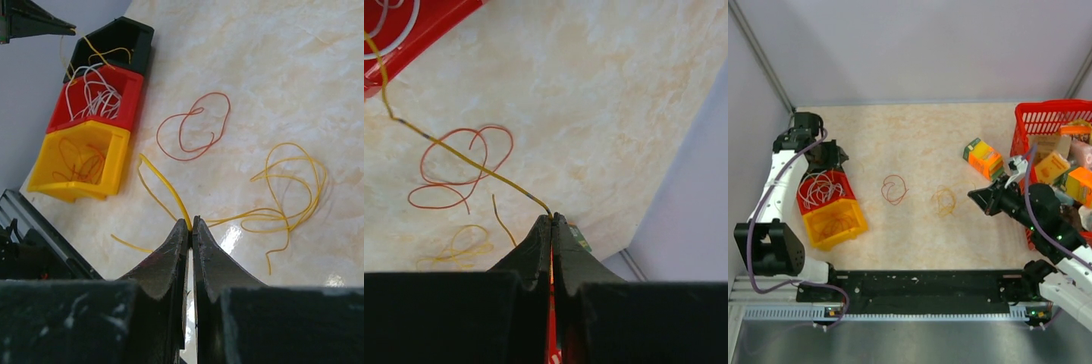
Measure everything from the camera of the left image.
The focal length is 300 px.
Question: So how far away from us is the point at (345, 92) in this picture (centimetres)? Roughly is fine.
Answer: It's 35 centimetres away.

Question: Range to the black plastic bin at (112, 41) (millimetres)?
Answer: Maybe 650 millimetres.

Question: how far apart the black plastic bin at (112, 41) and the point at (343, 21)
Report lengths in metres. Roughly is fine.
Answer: It comes to 0.46 metres.

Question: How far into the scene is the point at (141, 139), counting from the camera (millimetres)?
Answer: 547 millimetres.

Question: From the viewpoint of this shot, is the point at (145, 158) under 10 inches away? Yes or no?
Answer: No.

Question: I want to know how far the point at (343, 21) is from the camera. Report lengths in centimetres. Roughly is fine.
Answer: Roughly 39 centimetres from the viewpoint.

